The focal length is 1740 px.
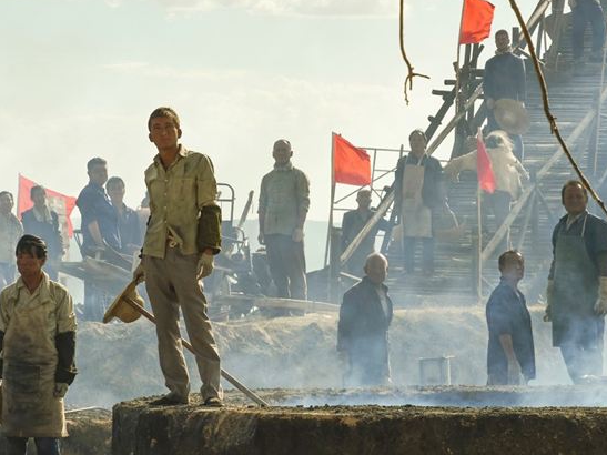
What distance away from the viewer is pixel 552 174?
86.8 feet

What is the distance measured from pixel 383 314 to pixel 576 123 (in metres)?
11.8

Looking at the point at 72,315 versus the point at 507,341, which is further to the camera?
the point at 507,341

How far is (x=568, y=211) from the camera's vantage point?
1354 cm

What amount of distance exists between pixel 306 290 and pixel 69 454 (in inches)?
483

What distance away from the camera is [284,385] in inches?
833

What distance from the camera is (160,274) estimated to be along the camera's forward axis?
29.9 feet

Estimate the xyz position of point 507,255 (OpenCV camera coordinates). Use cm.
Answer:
(169, 23, 1437)

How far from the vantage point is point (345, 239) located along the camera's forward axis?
2582cm

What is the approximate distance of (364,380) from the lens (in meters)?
16.5

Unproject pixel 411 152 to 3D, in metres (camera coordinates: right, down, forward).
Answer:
(1.33, -0.93, 21.43)

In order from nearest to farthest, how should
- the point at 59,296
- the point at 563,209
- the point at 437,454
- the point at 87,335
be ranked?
the point at 437,454 → the point at 59,296 → the point at 87,335 → the point at 563,209

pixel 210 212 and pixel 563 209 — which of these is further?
pixel 563 209

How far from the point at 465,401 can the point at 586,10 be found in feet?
46.7

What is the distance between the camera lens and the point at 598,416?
334 inches

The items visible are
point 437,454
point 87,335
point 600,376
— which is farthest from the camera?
point 87,335

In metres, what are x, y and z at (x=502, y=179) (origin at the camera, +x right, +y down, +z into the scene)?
(2.68, -0.65, 23.35)

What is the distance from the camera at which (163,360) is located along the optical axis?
9.35m

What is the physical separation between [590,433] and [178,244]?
7.55ft

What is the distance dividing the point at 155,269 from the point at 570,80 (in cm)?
1888

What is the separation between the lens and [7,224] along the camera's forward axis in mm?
21497

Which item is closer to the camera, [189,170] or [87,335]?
[189,170]

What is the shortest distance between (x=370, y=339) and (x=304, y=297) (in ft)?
22.1
